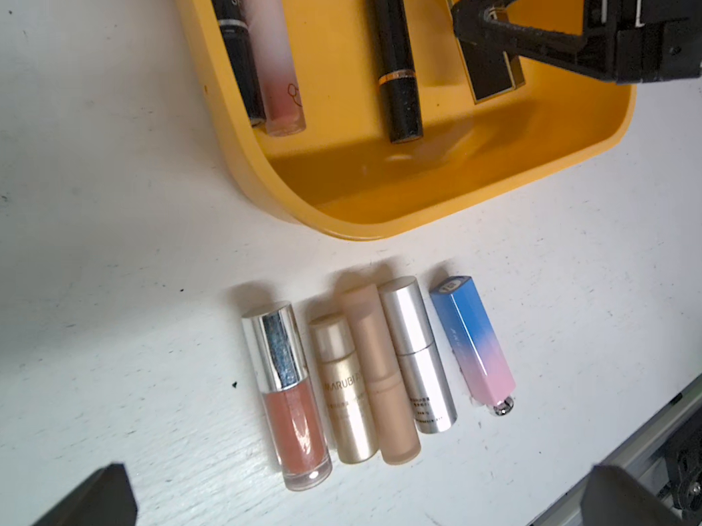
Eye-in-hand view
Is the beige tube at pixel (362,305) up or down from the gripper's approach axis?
down

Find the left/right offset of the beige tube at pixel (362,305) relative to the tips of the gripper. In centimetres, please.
0.6 centimetres left

